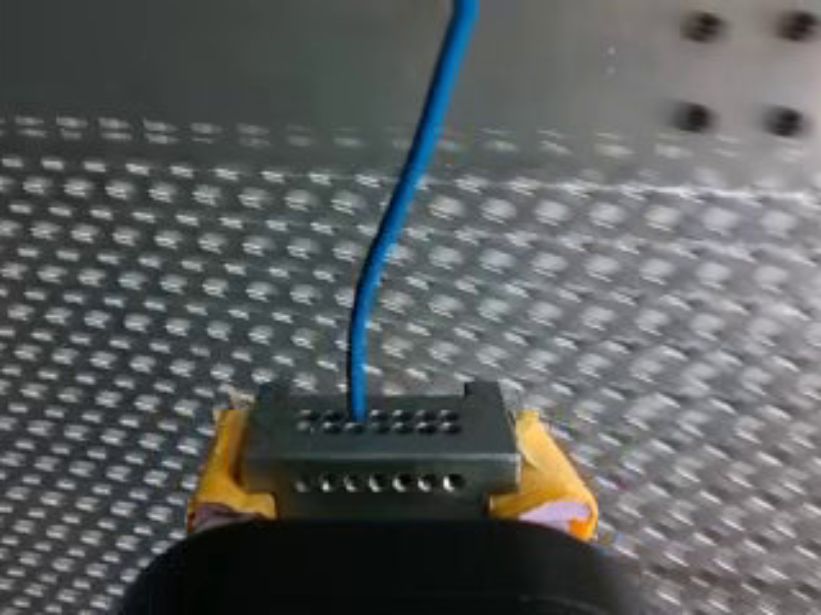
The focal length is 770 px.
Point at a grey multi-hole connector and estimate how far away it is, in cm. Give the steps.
Location: (411, 465)
Endpoints: (242, 449), (516, 449)
Size in pixels = 516 - 242 = 274 px
Physical size ~ 4.1 cm
Depth = focal length * physical size / size in pixels = 770 * 4.1 / 274 = 11.5 cm
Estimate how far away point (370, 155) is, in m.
0.30
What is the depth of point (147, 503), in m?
0.39
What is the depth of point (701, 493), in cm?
31.8
